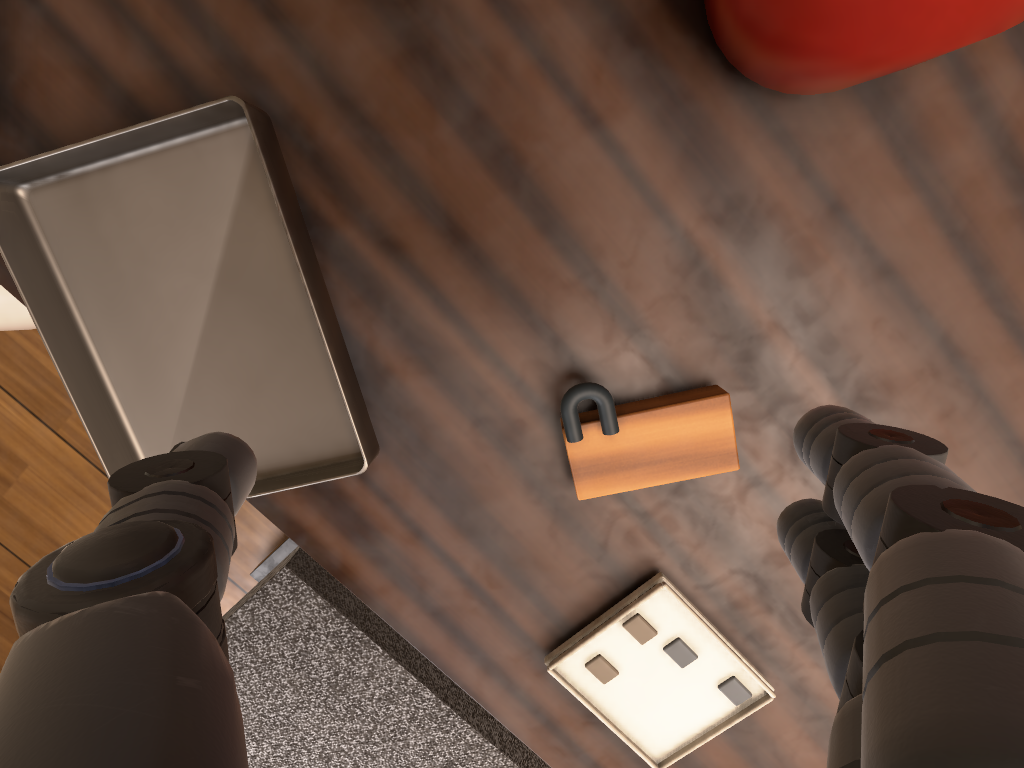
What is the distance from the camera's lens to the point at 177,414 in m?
0.40

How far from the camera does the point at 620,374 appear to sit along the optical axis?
37.5cm

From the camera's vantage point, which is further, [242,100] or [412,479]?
[412,479]

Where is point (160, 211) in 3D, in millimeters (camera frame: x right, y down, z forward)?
(-251, -123, 357)

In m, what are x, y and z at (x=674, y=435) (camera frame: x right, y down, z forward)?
(0.116, 0.037, 0.358)

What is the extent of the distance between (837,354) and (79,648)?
42.2 centimetres

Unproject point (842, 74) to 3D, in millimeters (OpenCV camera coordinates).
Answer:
(165, -155, 250)

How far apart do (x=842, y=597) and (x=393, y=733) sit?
0.86 metres

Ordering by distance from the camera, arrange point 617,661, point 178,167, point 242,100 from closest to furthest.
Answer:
point 242,100
point 178,167
point 617,661

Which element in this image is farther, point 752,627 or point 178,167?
point 752,627

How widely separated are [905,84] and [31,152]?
0.59m

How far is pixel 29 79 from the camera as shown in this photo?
342 mm

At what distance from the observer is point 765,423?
0.38m

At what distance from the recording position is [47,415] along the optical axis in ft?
4.08

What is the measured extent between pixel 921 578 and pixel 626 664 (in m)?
0.42

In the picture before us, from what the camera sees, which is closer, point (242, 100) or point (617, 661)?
point (242, 100)

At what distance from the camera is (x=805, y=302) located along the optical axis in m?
0.35

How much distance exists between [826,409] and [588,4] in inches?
11.99

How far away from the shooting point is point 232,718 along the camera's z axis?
65mm

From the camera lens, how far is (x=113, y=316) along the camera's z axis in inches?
14.90

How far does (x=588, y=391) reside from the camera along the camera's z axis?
1.129 feet

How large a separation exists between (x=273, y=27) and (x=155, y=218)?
15.5cm

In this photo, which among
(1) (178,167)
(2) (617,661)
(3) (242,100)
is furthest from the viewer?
(2) (617,661)
